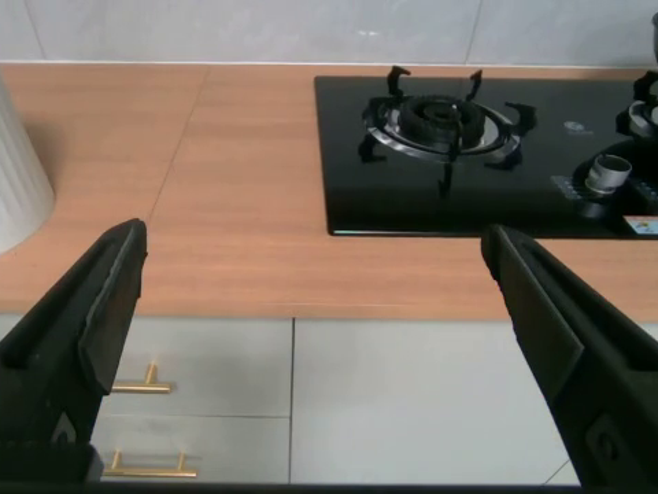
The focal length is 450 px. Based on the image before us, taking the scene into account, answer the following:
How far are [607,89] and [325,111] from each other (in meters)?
0.487

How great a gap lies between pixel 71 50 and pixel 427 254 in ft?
2.521

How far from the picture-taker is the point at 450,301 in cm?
43.1

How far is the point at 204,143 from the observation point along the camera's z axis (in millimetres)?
585

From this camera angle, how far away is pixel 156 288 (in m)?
0.400

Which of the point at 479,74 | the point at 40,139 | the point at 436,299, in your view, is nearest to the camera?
the point at 436,299

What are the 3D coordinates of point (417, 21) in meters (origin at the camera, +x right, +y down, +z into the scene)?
(0.157, -0.406, 0.826)

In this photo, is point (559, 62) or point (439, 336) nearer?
point (439, 336)

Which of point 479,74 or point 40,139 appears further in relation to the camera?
point 479,74

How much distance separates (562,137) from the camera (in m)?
0.654

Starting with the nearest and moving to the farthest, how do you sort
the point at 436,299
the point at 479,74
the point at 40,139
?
the point at 436,299 → the point at 40,139 → the point at 479,74

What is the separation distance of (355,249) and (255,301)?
0.385 ft

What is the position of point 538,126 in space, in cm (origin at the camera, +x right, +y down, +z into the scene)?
(29.6, -17.2, 67.3)

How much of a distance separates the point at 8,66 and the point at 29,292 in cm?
58.2

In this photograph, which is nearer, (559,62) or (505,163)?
(505,163)

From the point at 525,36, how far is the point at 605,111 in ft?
0.789

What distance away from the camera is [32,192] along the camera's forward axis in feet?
1.405

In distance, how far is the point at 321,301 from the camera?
0.414 m

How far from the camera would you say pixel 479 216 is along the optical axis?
51.5 cm

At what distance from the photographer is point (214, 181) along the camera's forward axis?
0.522 meters

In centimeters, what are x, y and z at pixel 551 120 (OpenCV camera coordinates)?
(32.3, -18.6, 69.1)

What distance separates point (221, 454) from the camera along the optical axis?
691 millimetres

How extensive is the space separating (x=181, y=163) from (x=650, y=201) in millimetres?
558
